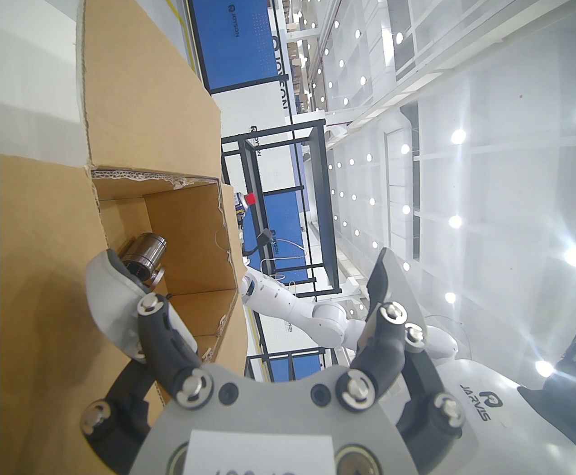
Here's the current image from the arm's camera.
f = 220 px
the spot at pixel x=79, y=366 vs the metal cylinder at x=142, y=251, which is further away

That's the metal cylinder at x=142, y=251.

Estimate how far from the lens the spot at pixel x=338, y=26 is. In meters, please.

Somewhere near 5.124 meters.

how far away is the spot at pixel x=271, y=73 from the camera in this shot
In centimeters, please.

Approximately 271.1 centimeters.

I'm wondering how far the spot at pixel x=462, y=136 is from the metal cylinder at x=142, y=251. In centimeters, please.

roughly 537.0 centimeters

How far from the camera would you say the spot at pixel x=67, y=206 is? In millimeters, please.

The spot at pixel x=67, y=206 sits about 100 millimeters away.

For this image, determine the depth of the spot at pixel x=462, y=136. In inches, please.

The depth is 157.2 inches.

